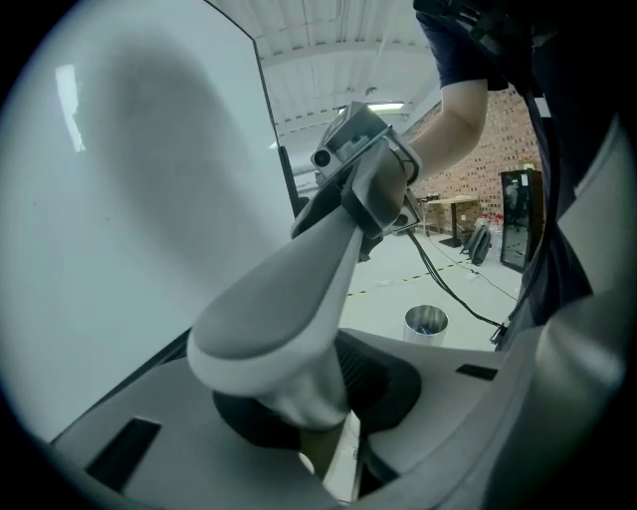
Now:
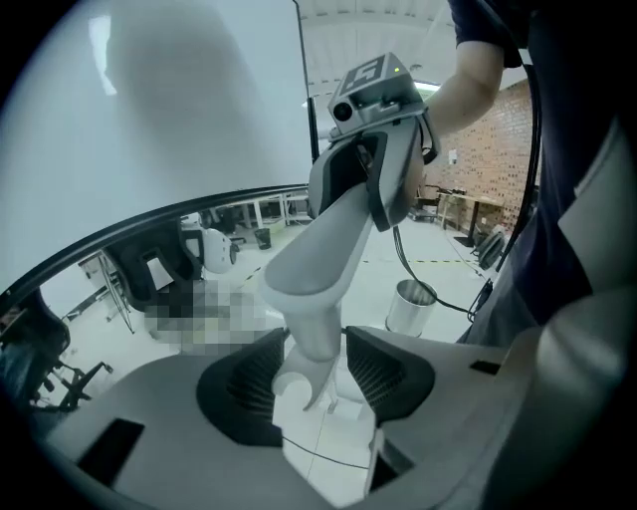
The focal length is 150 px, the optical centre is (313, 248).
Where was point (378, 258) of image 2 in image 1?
[375, 284]
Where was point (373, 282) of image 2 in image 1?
[377, 313]
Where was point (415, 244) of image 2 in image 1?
[404, 260]
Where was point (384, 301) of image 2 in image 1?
[394, 331]
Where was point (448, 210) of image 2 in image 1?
[426, 217]
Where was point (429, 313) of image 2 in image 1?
[444, 336]
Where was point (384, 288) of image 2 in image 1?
[390, 317]
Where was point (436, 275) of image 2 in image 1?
[437, 288]
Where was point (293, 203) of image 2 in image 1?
hidden
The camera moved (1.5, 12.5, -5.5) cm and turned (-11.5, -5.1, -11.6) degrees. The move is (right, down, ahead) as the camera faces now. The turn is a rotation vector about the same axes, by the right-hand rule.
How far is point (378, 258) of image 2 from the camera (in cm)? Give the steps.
Match in image 1: (375, 284)
Lens distortion: small
With the camera's turn undone = (375, 284) rotated by (11.5, 5.1, 11.6) degrees = (383, 267)
Shift in y = 267 - 258 = 9 px, too small to triangulate
Estimated depth: about 169.7 cm
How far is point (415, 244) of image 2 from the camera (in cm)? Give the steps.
Match in image 1: (404, 260)
Lens distortion: too large to triangulate
Estimated depth: about 196.5 cm
